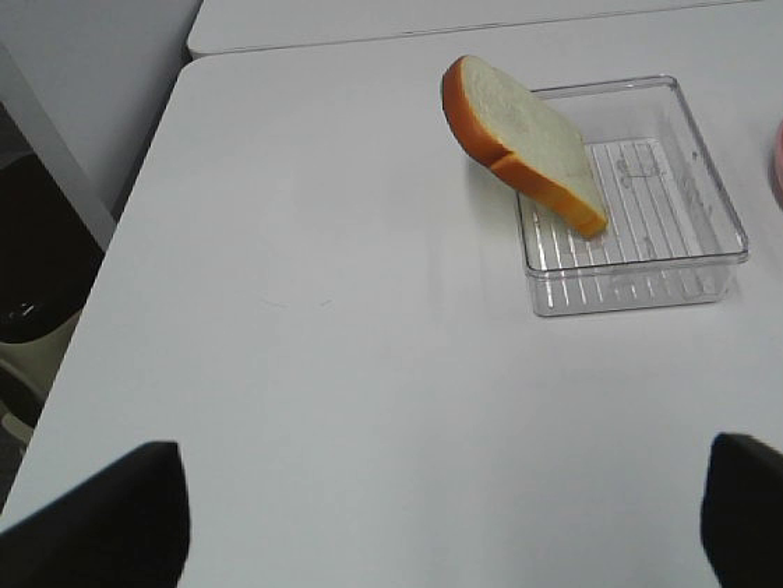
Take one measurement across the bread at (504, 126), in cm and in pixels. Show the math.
Actual span ≈ 13.9 cm
Opposite edges: (442, 81), (604, 201)
Span in pixels = √((604 - 442)² + (201 - 81)²) = 202 px
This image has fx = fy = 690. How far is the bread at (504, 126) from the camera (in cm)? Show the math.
Distance = focal length · actual span / span in pixels = 690 · 13.9 / 202 = 47.5 cm
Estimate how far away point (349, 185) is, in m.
0.550
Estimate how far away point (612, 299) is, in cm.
43.9
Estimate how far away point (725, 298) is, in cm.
44.5
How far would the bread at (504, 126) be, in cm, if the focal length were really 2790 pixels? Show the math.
Distance = focal length · actual span / span in pixels = 2790 · 13.9 / 202 = 192.0 cm
